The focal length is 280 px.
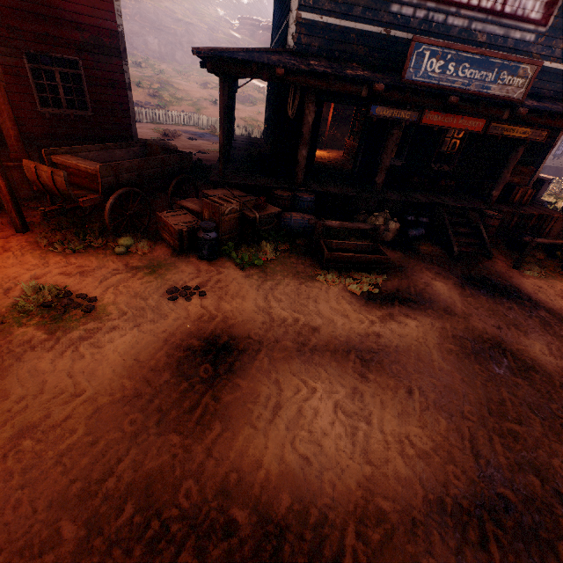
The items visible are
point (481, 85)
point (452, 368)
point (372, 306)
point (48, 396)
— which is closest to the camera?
point (48, 396)

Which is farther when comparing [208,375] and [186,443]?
[208,375]

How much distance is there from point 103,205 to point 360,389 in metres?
6.56

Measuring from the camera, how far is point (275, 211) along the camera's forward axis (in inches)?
269

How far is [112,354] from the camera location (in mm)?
3801

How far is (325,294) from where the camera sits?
5633 millimetres

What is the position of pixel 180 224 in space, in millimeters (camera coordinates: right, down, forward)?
(-2154, -1213, 6020)

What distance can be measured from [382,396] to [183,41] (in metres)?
50.6

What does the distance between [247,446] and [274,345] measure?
1539 mm

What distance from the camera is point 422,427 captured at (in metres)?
3.48

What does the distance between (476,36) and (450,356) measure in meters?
9.57

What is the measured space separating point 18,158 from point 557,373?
12.2 meters

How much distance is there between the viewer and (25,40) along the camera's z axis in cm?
788

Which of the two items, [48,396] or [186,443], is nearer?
[186,443]

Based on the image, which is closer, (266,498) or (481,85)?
(266,498)

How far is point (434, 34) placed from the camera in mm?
8086

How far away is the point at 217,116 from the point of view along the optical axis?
2647 centimetres

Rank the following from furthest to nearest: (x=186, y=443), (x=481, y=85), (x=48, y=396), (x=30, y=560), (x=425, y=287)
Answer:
(x=481, y=85) → (x=425, y=287) → (x=48, y=396) → (x=186, y=443) → (x=30, y=560)

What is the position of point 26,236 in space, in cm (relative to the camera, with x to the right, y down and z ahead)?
(-543, -97, 600)

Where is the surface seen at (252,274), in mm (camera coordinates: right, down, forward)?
(-619, -157, 5914)

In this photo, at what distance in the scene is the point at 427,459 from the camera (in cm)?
317

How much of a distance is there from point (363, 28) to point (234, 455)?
413 inches

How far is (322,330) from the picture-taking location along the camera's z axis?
187 inches
